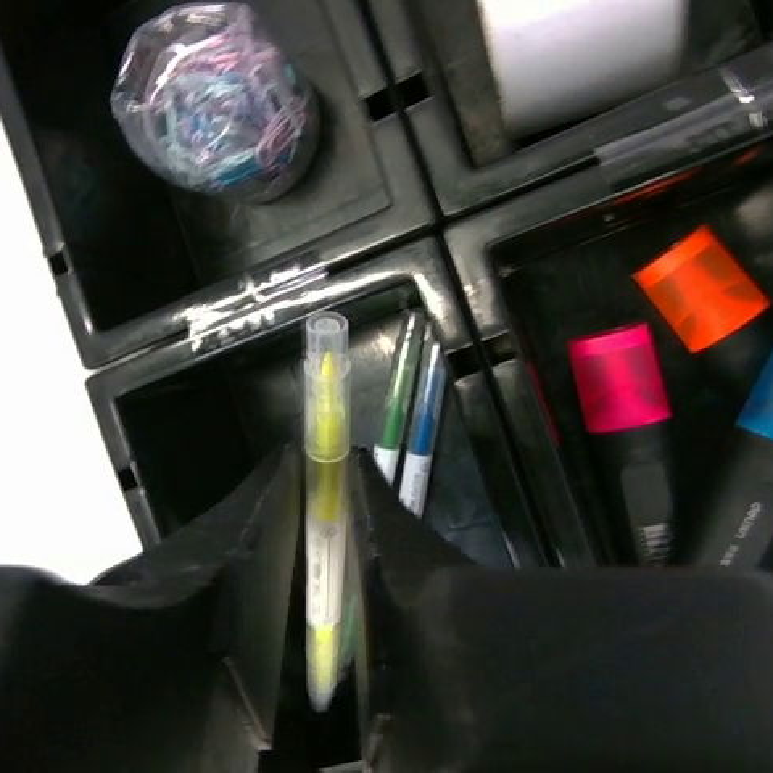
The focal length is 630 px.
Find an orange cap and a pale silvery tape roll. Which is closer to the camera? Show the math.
Orange cap: at (698, 289), depth ~ 20.0 cm
Pale silvery tape roll: at (569, 60), depth ~ 15.9 cm
Comparison: 15.9 < 20.0
Answer: pale silvery tape roll
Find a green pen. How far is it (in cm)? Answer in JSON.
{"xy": [408, 345], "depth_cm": 23.8}
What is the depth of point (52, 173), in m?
0.20
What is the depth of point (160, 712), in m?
0.05
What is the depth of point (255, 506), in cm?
10.3
